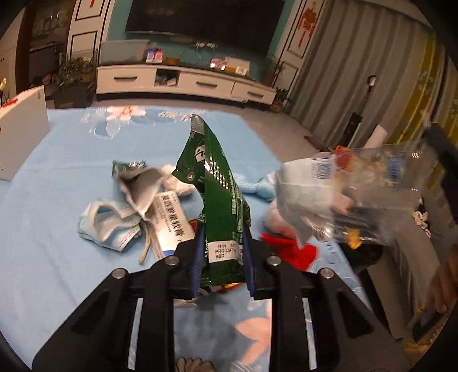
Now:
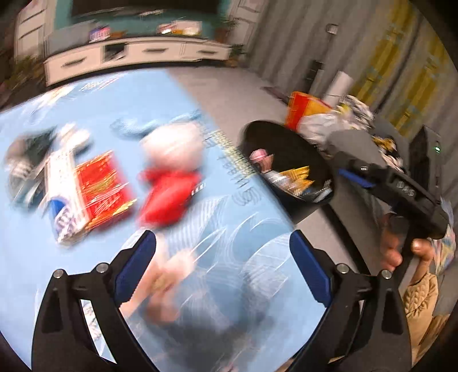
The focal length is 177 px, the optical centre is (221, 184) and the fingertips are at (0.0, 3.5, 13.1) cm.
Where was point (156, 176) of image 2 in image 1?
[280, 246]
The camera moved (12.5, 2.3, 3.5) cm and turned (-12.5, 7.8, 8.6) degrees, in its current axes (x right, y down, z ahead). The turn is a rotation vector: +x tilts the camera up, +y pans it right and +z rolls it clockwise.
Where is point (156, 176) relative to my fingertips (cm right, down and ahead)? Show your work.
Match in image 1: (280, 246)
Lens distortion: too large to triangulate
Depth ≈ 18.4 cm
Right of the camera ≈ -7.2 cm
Down from the camera ≈ -0.9 cm
Offset = (right, down, depth) − fingertips = (-7.2, -0.9, 18.4) − (0.0, 3.5, 13.1) = (-7.2, -4.4, 5.3) cm
Would the fingertips close on that exact spot? no
